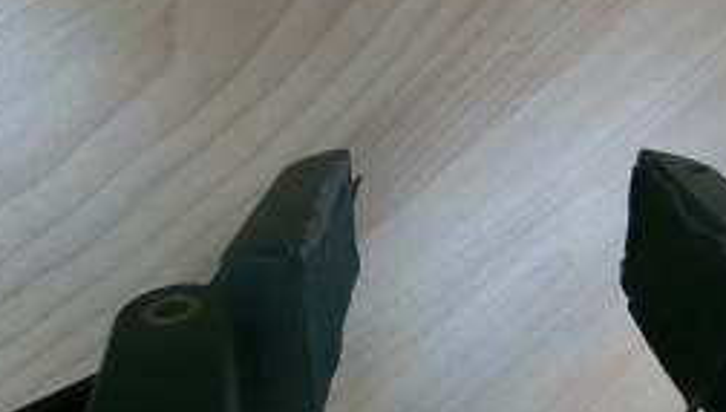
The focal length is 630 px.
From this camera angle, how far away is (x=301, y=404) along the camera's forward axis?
0.286ft

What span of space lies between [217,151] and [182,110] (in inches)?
0.57

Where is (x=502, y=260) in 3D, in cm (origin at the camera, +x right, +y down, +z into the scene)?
(4.5, 1.7, 19.5)

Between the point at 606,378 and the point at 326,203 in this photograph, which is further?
the point at 606,378

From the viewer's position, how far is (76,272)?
0.182 m

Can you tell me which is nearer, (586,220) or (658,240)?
(658,240)

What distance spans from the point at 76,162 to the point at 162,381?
0.131 meters

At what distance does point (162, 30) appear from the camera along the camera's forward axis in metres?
0.187

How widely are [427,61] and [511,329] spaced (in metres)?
0.089

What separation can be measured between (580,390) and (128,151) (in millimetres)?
156

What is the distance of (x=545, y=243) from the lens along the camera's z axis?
19.7cm

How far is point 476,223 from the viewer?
195 mm

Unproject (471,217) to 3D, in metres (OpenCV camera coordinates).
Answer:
(0.034, 0.004, 0.195)

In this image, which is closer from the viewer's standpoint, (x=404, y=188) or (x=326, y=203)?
(x=326, y=203)

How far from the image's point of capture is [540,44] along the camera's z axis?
199 millimetres

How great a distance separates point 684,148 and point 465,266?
3.49 inches

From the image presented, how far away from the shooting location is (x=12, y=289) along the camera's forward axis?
18.0 centimetres

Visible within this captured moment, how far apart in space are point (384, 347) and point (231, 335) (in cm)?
11.9

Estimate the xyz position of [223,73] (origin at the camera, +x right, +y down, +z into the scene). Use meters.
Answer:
(-0.039, -0.038, 0.188)

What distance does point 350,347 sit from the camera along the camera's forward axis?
18.9 centimetres

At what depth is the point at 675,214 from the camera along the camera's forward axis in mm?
88
